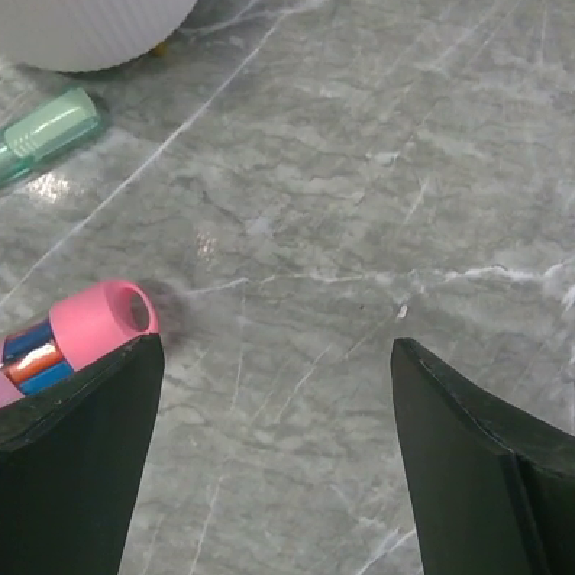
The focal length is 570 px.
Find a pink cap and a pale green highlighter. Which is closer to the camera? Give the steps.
Pink cap: pixel (94, 322), depth ≈ 25.9 cm
Pale green highlighter: pixel (68, 122), depth ≈ 29.9 cm
Depths: 25.9 < 29.9
Closer to the camera: pink cap
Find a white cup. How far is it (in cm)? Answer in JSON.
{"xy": [94, 15], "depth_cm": 24.9}
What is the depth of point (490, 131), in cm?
30.9
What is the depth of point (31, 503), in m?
0.077
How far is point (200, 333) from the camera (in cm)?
29.7
